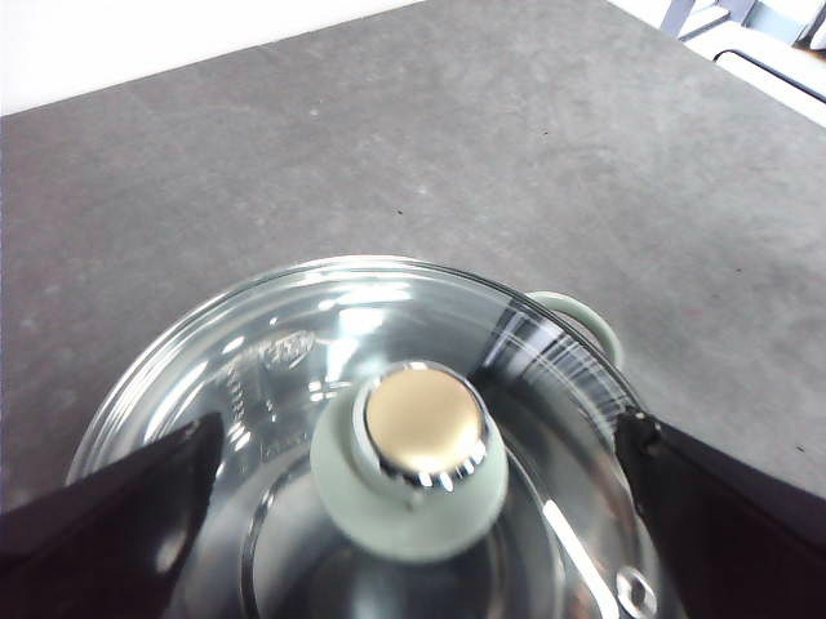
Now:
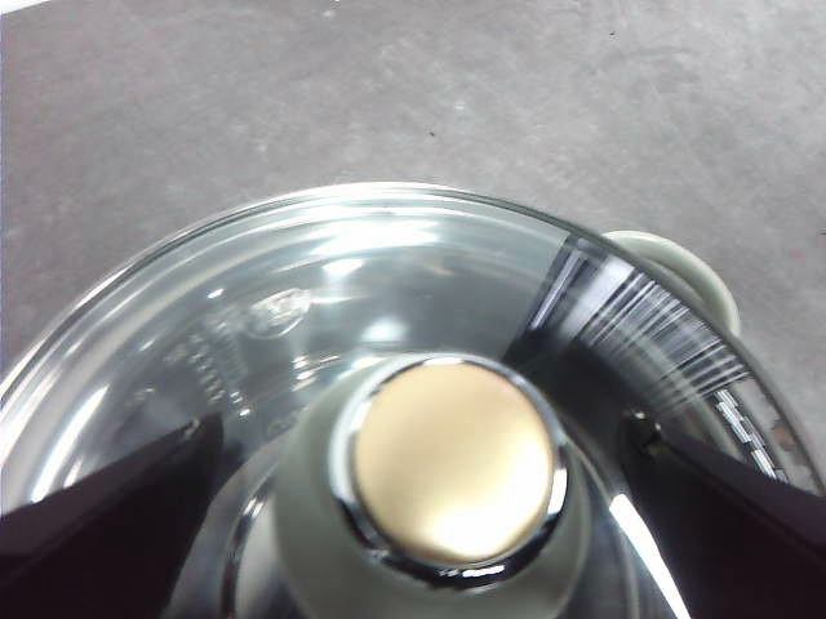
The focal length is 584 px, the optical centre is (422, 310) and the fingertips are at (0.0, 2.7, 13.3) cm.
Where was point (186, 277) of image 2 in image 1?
[224, 325]
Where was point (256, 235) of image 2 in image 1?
[277, 292]
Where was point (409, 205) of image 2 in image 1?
[389, 272]
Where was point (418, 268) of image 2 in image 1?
[395, 317]
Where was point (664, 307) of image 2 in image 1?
[568, 347]
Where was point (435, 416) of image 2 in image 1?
[414, 397]
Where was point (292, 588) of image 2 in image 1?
[326, 504]
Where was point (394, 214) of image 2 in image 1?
[378, 278]
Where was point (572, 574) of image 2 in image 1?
[495, 497]
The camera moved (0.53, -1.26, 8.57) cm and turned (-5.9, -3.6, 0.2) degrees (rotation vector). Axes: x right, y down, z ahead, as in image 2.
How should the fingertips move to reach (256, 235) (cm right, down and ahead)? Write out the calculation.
Match in image 1: (277, 292)
Lens distortion: small
Without the rotation = (277, 292) rotated by (5.9, 3.6, -0.2) degrees = (314, 232)
Disparity in x = 314 − 256 = 58 px
Pixels from centre = 314 − 422 = -108 px
Depth = (focal length × move right − pixels from centre × move ahead) / disparity = (584 × 0.53 − (-108) × 8.57) / 58 = (309.52 − (-925.56)) / 58 = 1235.08 / 58 = 21.3 cm
Right of the camera = (x − centre x) × depth / focal length = (256 − 422) × 21.3 / 584 = -6.1 cm
Down from the camera = (y − centre y) × depth / focal length = (235 − 310) × 21.3 / 584 = -2.7 cm
From the fingertips = (right, down, depth) − fingertips = (-6.1, -2.7, 21.3) − (0.0, 2.7, 13.3) = (-6.1, -5.4, 8.0) cm
Would the fingertips close on that exact spot? no
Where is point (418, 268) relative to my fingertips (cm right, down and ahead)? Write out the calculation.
Match in image 1: (395, 317)
Lens distortion: small, but there's too little parallax to triangulate reliably
Depth by eye ≈ 23.0 cm
Right of the camera = (x − centre x) × depth / focal length = (418 − 422) × 23.0 / 584 = -0.2 cm
Down from the camera = (y − centre y) × depth / focal length = (268 − 310) × 23.0 / 584 = -1.7 cm
From the fingertips = (right, down, depth) − fingertips = (-0.2, -1.7, 23.0) − (0.0, 2.7, 13.3) = (-0.2, -4.4, 9.7) cm
Would the fingertips close on that exact spot? no
